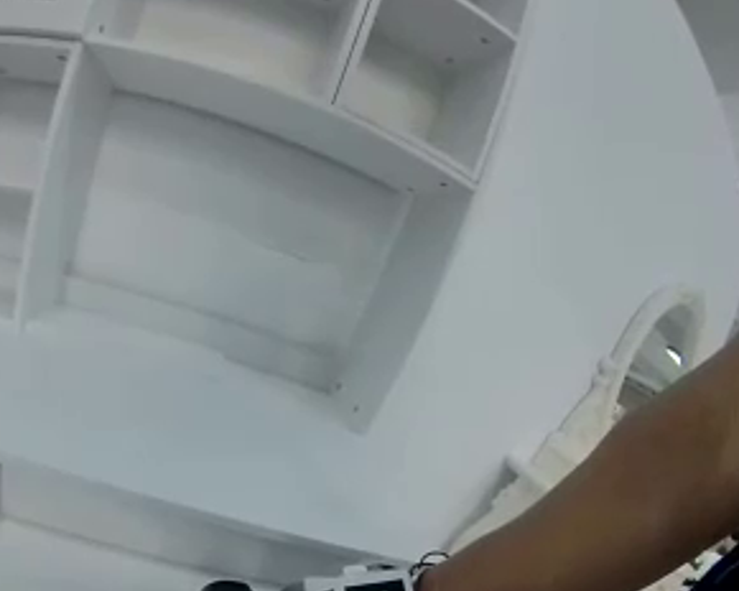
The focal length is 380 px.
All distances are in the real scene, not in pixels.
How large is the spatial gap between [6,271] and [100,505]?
0.699 metres

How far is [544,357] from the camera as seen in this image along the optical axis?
124.6cm

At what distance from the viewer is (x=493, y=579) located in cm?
25.5

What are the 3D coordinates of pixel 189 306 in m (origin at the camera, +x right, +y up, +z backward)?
(-0.395, -0.010, -0.823)

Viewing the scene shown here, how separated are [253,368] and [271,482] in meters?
0.470

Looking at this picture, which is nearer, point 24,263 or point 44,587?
point 44,587

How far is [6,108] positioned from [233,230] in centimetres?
59.7

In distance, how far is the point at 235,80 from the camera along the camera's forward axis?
0.608 meters

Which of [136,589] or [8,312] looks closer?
[136,589]

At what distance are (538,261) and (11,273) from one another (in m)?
1.346

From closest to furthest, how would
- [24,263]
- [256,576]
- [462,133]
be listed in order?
[256,576], [24,263], [462,133]

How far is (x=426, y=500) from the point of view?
1.193 metres

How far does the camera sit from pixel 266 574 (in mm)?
395

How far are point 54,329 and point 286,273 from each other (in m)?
0.519

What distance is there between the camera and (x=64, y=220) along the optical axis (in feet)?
2.039

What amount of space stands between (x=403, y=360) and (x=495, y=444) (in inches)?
26.44

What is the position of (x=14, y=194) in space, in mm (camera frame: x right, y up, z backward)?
(-738, 298, -649)

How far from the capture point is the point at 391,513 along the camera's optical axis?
52.1 cm

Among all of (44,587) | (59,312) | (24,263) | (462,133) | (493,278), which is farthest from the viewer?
(493,278)

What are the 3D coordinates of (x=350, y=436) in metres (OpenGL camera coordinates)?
(-0.026, -0.273, -0.745)

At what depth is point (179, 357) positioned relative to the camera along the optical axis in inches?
27.95

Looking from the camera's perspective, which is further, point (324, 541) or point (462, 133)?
point (462, 133)

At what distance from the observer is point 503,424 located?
1241 millimetres
